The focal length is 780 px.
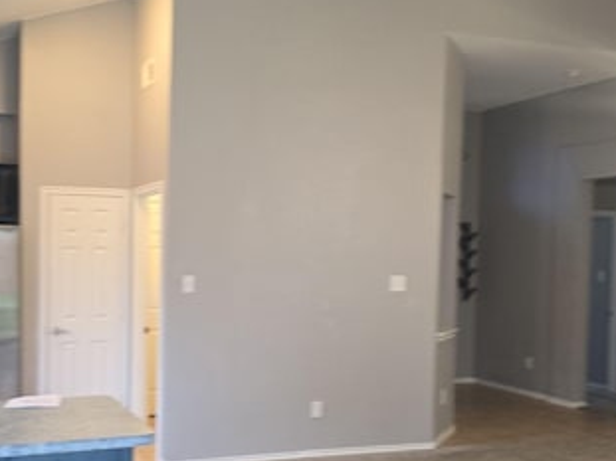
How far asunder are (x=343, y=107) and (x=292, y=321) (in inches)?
60.7

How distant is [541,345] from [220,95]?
4580 mm

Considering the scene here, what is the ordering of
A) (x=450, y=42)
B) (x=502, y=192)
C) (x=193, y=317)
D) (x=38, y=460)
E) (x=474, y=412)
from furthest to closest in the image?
1. (x=502, y=192)
2. (x=474, y=412)
3. (x=450, y=42)
4. (x=193, y=317)
5. (x=38, y=460)

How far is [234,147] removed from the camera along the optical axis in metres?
5.25

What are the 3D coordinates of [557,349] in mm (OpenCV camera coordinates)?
(2440, 1184, 7893)

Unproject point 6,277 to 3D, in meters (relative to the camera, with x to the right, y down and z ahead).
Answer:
(-2.30, 0.36, 5.74)

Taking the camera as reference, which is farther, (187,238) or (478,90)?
(478,90)

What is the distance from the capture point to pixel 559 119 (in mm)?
7977

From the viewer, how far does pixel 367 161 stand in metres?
5.62

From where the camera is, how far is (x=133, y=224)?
20.1 feet

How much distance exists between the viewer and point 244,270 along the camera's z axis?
17.2ft

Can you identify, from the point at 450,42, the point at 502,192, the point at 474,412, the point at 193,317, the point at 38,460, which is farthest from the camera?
the point at 502,192

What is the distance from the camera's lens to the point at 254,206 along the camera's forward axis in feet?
17.4

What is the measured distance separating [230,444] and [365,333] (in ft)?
4.07

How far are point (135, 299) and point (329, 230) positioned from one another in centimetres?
174

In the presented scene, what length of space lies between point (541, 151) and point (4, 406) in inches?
256

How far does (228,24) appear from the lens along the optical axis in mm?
5236

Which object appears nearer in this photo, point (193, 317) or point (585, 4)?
point (193, 317)

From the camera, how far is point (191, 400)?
16.6 feet

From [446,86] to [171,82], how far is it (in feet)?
6.79

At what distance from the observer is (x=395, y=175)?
18.7 ft

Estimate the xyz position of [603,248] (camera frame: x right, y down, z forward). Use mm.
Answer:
(3250, 214, 9007)
